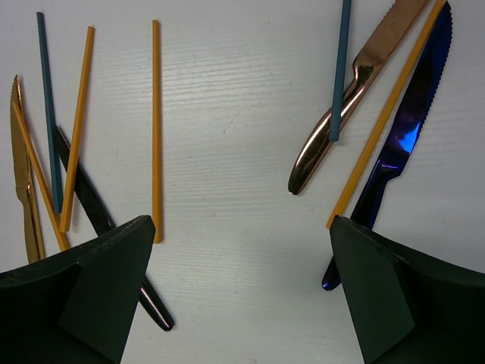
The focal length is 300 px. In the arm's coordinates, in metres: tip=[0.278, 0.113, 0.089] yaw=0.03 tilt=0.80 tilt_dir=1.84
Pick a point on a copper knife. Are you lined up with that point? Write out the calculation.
Copper knife: at (23, 170)
Going straight down, the gripper lands at: (268, 197)
Offset right in the image ≈ -0.243 m
Offset up in the image ≈ 0.021 m
Image right, in the arm's axes = (cos(yaw), sin(yaw)) = (cos(0.03), sin(0.03)) = (1.000, 0.030)
Image up, in the arm's axes = (-sin(yaw), cos(yaw)) = (-0.030, 1.000)
Move = offset right × image right + offset up × image up = -0.243 × (1.000, 0.030) + 0.021 × (-0.030, 1.000) = (-0.244, 0.014) m
Goal = tip + move = (0.278, 0.113) + (-0.244, 0.014) = (0.034, 0.127) m
Length of the move = √((-0.244)² + 0.014²) = 0.244 m
Lined up (within 0.02 m)? 0.244 ≥ 0.02, so no
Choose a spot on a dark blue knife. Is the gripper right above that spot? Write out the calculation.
Dark blue knife: at (414, 106)
Going straight down, the gripper lands at: (268, 197)
Offset right in the image ≈ 0.102 m
Offset up in the image ≈ 0.065 m
Image right, in the arm's axes = (cos(yaw), sin(yaw)) = (cos(0.03), sin(0.03)) = (1.000, 0.030)
Image up, in the arm's axes = (-sin(yaw), cos(yaw)) = (-0.030, 1.000)
Move = offset right × image right + offset up × image up = 0.102 × (1.000, 0.030) + 0.065 × (-0.030, 1.000) = (0.100, 0.068) m
Goal = tip + move = (0.278, 0.113) + (0.100, 0.068) = (0.378, 0.181) m
Length of the move = √(0.100² + 0.068²) = 0.121 m
Lined up (within 0.02 m)? 0.121 ≥ 0.02, so no
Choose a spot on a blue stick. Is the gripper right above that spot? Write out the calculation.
Blue stick: at (337, 104)
Going straight down, the gripper lands at: (268, 197)
Offset right in the image ≈ 0.050 m
Offset up in the image ≈ 0.068 m
Image right, in the arm's axes = (cos(yaw), sin(yaw)) = (cos(0.03), sin(0.03)) = (1.000, 0.030)
Image up, in the arm's axes = (-sin(yaw), cos(yaw)) = (-0.030, 1.000)
Move = offset right × image right + offset up × image up = 0.050 × (1.000, 0.030) + 0.068 × (-0.030, 1.000) = (0.048, 0.070) m
Goal = tip + move = (0.278, 0.113) + (0.048, 0.070) = (0.326, 0.183) m
Length of the move = √(0.048² + 0.070²) = 0.085 m
Lined up (within 0.02 m)? 0.085 ≥ 0.02, so no
